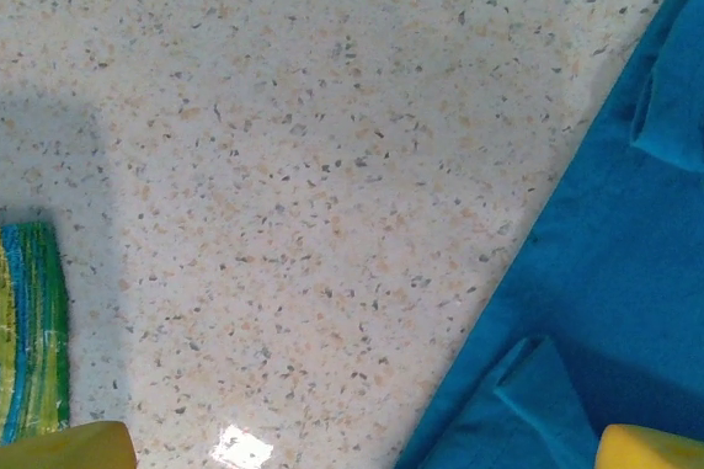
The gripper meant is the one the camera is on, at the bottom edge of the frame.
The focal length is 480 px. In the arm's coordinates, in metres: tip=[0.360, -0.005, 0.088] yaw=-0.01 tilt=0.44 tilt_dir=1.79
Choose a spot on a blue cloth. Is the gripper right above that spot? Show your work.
Blue cloth: at (614, 321)
Going straight down, the gripper lands at: (386, 362)
Gap right in the image ≈ 0.075 m
Gap up in the image ≈ 0.016 m
Image right, in the arm's axes = (cos(yaw), sin(yaw)) = (cos(-0.01), sin(-0.01)) = (1.000, -0.010)
Image up, in the arm's axes = (-sin(yaw), cos(yaw)) = (0.010, 1.000)
Move = gap right · image right + gap up · image up = 0.075 · (1.000, -0.010) + 0.016 · (0.010, 1.000) = (0.075, 0.015) m
Goal = tip + move = (0.360, -0.005) + (0.075, 0.015) = (0.435, 0.010) m
Length of the move = √(0.075² + 0.015²) = 0.076 m
Lined up (within 0.02 m)? 0.076 ≥ 0.02, so no
